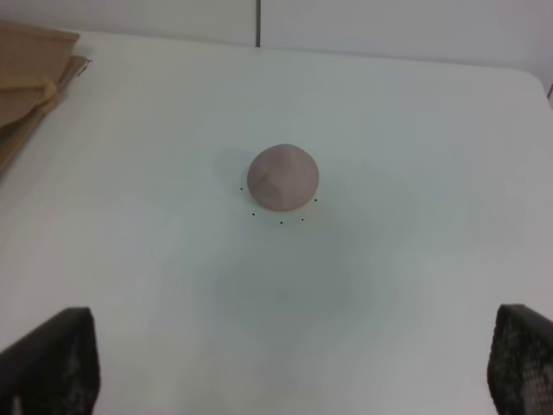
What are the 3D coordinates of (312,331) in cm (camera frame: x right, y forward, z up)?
(2.7, 42.6, -10.0)

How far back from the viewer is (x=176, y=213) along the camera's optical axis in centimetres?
50.8

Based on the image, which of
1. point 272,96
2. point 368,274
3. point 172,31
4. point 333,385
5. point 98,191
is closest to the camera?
point 333,385

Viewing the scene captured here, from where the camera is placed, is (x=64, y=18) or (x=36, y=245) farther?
(x=64, y=18)

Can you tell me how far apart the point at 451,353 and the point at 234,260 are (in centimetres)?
19.5

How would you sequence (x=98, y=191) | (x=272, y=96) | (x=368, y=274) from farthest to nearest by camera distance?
(x=272, y=96) > (x=98, y=191) > (x=368, y=274)

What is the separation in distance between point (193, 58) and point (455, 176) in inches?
14.29

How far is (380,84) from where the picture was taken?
2.162 feet

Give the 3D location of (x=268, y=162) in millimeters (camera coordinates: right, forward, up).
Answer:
(-10, 494, 43)

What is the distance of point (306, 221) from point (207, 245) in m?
0.097

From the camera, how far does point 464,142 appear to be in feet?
1.926

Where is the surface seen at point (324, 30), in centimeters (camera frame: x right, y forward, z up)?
(6.0, 68.9, 23.1)

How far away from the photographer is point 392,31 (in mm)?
681

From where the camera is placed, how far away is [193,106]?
2.035ft

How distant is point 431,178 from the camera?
54.8cm

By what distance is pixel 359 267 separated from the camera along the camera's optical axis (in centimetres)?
47.0

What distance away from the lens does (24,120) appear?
58.1cm

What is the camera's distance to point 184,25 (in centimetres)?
70.6

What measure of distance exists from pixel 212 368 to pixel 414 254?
0.678 feet

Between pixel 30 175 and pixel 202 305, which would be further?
pixel 30 175

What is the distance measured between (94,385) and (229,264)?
0.356 meters

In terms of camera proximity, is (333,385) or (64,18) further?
(64,18)

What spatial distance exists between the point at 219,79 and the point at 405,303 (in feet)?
1.212
